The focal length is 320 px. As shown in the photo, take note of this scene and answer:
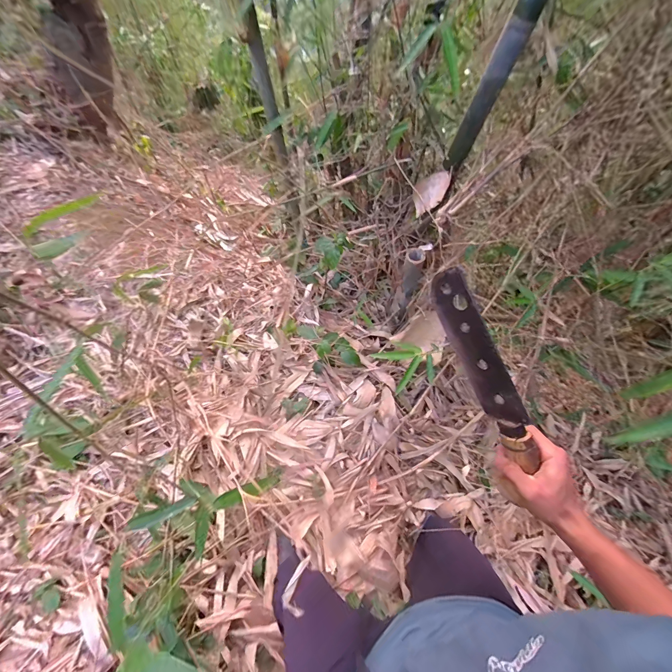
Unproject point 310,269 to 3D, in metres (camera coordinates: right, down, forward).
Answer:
(-0.149, -0.396, 1.898)

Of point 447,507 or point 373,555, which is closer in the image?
point 373,555

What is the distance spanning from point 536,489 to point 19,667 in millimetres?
1626

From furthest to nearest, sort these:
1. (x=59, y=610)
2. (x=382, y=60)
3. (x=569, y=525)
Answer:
(x=382, y=60), (x=59, y=610), (x=569, y=525)

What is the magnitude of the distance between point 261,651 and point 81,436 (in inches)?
39.27

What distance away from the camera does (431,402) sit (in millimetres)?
1547

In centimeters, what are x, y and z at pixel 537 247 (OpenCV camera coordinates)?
(89.6, -39.1, 142.0)

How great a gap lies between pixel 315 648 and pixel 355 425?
702 mm

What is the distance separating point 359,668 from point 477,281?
122.9 centimetres

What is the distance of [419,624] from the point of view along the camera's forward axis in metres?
0.473

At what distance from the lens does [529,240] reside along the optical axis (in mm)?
1417

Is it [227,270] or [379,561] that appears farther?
[227,270]

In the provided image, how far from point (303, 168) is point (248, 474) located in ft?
4.907

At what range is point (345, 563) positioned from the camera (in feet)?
3.705

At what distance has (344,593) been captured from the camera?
1.089m

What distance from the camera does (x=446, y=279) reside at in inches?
14.78

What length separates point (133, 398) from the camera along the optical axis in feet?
4.328

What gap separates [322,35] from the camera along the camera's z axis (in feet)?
5.207

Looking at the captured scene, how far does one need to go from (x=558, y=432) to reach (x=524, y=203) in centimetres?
120.9

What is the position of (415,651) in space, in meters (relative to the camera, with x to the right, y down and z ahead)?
(0.101, 0.398, 0.404)

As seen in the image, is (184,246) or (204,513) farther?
(184,246)

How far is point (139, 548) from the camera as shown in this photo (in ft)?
3.719

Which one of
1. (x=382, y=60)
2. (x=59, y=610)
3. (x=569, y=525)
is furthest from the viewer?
(x=382, y=60)
